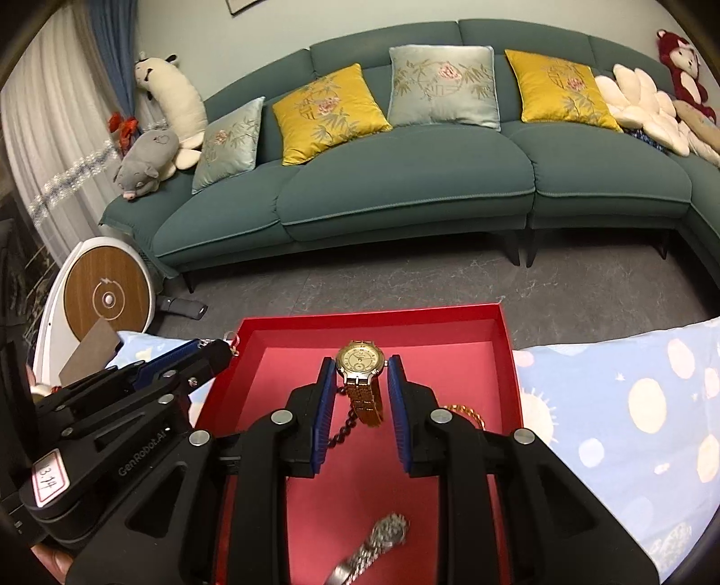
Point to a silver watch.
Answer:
[376,547]

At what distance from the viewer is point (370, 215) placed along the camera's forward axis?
675 millimetres

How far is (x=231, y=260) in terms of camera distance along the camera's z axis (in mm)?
913

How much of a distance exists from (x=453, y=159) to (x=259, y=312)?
2.671 ft

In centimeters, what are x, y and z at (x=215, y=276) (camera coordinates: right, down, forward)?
(-73.8, -7.8, 127.4)

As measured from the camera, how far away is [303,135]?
89.5cm

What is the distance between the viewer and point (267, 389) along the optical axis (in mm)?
248

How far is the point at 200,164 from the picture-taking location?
107.2 cm

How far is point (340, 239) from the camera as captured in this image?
2.541 feet

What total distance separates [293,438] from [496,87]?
1.177m

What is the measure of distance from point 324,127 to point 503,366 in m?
0.979

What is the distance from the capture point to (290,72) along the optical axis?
98.6 cm

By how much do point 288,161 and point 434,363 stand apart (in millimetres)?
952

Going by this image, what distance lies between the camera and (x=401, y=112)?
2.806 feet

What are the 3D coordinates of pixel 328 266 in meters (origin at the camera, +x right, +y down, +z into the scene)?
(-0.121, -0.097, 1.052)

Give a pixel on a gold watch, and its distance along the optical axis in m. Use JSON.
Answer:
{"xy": [360, 358], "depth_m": 0.124}

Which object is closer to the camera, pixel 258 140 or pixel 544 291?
pixel 544 291

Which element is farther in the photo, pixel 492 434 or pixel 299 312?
pixel 299 312

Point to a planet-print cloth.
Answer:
(630, 405)

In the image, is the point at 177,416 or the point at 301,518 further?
the point at 301,518

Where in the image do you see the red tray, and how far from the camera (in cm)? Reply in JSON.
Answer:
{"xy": [507, 362], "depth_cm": 17.0}
